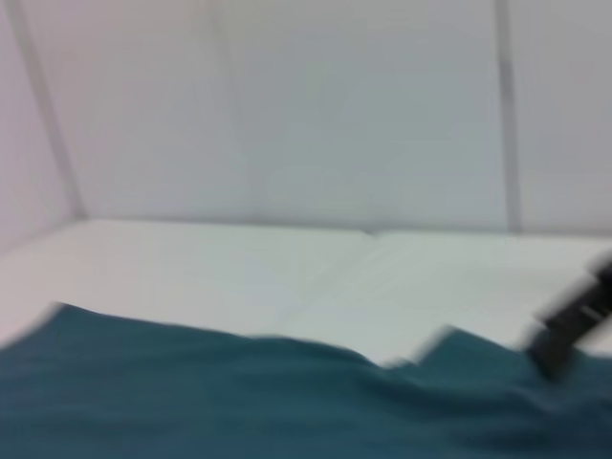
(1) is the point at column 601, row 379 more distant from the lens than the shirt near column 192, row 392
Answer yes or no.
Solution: No.
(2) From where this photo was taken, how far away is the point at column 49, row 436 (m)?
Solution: About 0.475m.
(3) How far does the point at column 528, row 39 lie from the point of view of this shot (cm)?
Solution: About 66.5cm.
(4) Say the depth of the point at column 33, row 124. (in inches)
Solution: About 40.6in.
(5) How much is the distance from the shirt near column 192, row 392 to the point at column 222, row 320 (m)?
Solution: About 0.136m.
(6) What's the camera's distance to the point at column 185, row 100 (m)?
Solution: About 0.921m.
